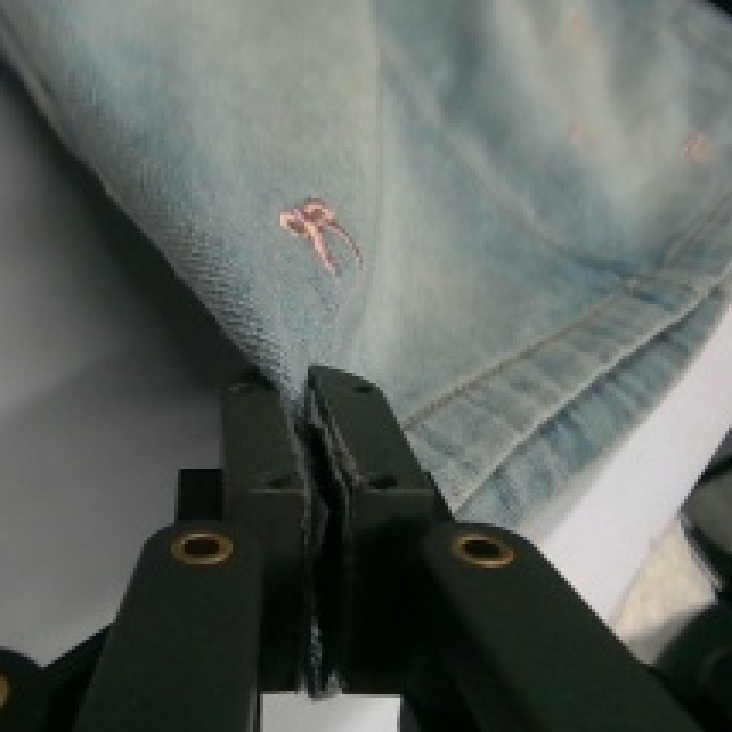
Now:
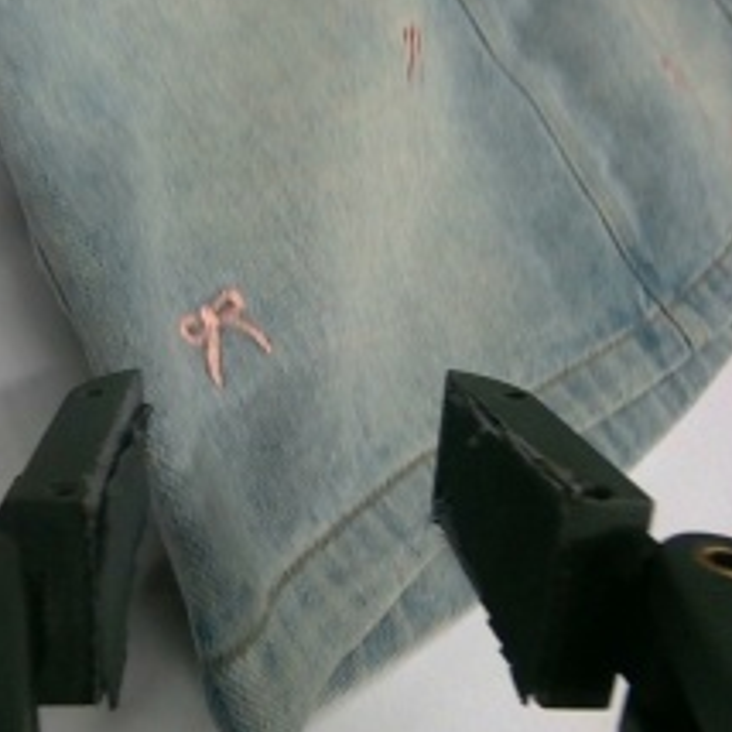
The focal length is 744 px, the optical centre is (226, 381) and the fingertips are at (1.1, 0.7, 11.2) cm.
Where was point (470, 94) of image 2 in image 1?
[410, 148]
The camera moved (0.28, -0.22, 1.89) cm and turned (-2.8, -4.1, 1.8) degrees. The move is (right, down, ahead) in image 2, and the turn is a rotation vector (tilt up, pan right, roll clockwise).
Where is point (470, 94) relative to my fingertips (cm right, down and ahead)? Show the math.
Same point in image 1: (410, 148)
Lens distortion: small, but the parallax is too slight for a reliable depth
Depth ≈ 23.1 cm
Right of the camera = (x − centre x) × depth / focal length = (470 − 226) × 23.1 / 744 = 7.6 cm
Down from the camera = (y − centre y) × depth / focal length = (94 − 381) × 23.1 / 744 = -8.9 cm
From the fingertips = (right, down, depth) − fingertips = (7.6, -8.9, 23.1) − (1.1, 0.7, 11.2) = (6.5, -9.6, 11.9) cm
Is that point where the fingertips would close? no
